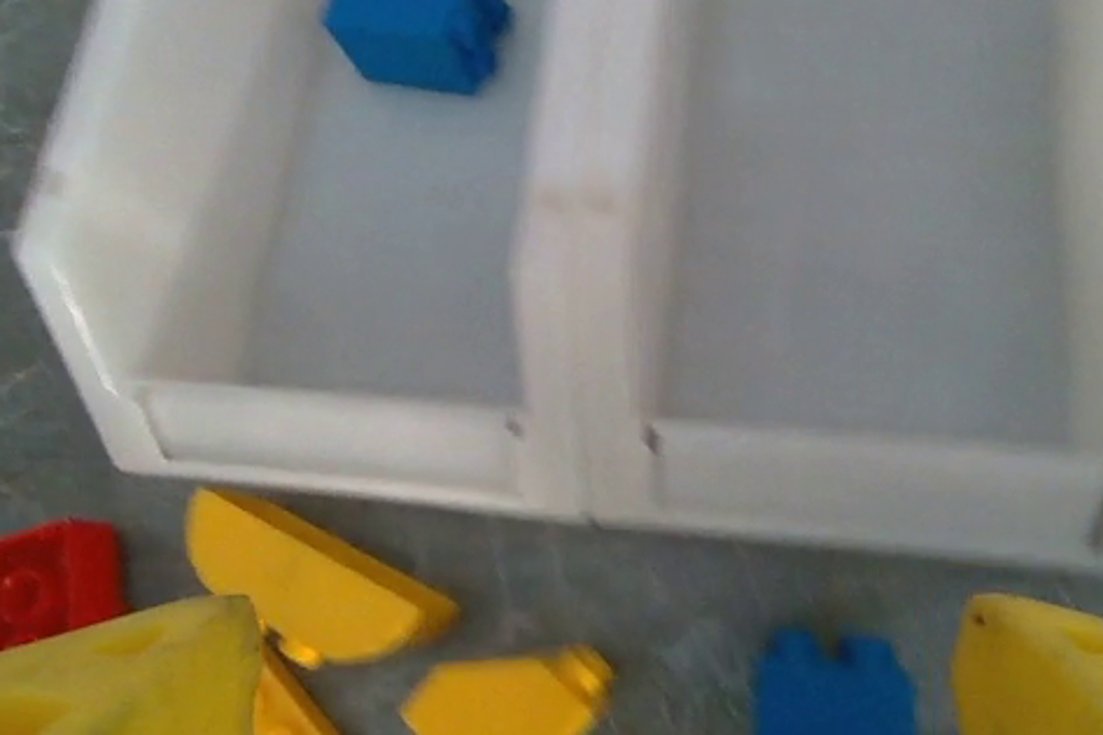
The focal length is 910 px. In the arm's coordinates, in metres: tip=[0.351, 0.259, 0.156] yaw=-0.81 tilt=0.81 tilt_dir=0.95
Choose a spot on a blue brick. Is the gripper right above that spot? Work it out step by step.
Blue brick: pixel (835, 698)
Going straight down, the gripper lands at: (716, 627)
Error right in the image ~ 0.026 m
Error up in the image ~ -0.013 m
Image right, in the arm's axes = (cos(yaw), sin(yaw)) = (cos(-0.81), sin(-0.81)) = (0.689, -0.724)
Image up, in the arm's axes = (-sin(yaw), cos(yaw)) = (0.724, 0.689)
Move = error right * image right + error up * image up = 0.026 * (0.689, -0.724) + (-0.013) * (0.724, 0.689) = (0.009, -0.028) m
Target = tip + move = (0.351, 0.259) + (0.009, -0.028) = (0.360, 0.231) m
Distance to move = sqrt(0.009**2 + (-0.028)**2) = 0.029 m
Lined up (within 0.02 m)? 0.029 >= 0.02, so no
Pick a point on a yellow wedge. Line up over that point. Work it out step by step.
Yellow wedge: pixel (507, 722)
Going straight down, the gripper lands at: (716, 627)
Error right in the image ~ -0.043 m
Error up in the image ~ -0.019 m
Image right, in the arm's axes = (cos(yaw), sin(yaw)) = (cos(-0.81), sin(-0.81)) = (0.689, -0.724)
Image up, in the arm's axes = (-sin(yaw), cos(yaw)) = (0.724, 0.689)
Move = error right * image right + error up * image up = -0.043 * (0.689, -0.724) + (-0.019) * (0.724, 0.689) = (-0.043, 0.018) m
Target = tip + move = (0.351, 0.259) + (-0.043, 0.018) = (0.308, 0.277) m
Distance to move = sqrt((-0.043)**2 + 0.018**2) = 0.047 m
Lined up before the move (within 0.02 m)? 0.047 >= 0.02, so no
